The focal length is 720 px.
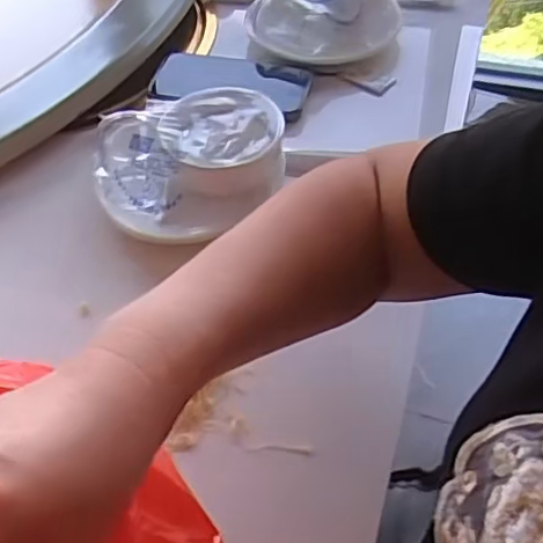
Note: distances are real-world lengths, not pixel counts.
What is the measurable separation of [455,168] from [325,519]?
211 millimetres

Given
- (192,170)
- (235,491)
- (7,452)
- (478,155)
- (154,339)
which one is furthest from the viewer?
(192,170)

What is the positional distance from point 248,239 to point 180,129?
223mm

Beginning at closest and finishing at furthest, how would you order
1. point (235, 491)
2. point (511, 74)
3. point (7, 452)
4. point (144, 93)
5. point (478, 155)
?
point (7, 452) → point (478, 155) → point (235, 491) → point (144, 93) → point (511, 74)

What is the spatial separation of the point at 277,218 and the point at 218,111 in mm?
232

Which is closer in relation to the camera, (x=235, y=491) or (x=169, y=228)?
(x=235, y=491)

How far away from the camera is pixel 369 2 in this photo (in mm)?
699

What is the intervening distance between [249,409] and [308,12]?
403mm

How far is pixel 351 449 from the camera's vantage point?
0.446 meters

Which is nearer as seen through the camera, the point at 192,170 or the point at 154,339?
the point at 154,339

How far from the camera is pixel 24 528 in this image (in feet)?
0.768

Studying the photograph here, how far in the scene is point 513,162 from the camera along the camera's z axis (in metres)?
0.335

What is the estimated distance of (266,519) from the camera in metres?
0.431

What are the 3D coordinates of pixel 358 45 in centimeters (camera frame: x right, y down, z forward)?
(8.7, -22.5, 70.9)

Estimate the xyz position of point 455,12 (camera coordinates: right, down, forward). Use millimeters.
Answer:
(204, -287, 792)

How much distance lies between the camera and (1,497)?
0.752 ft

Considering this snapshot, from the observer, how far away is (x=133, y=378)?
273 mm

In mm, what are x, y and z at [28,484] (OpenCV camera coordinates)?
(-78, 68, 234)

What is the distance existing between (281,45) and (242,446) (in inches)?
16.66

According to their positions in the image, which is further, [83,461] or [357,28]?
[357,28]

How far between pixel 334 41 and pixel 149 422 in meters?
0.526

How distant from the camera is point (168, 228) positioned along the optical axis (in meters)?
0.555

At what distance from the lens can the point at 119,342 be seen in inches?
11.37
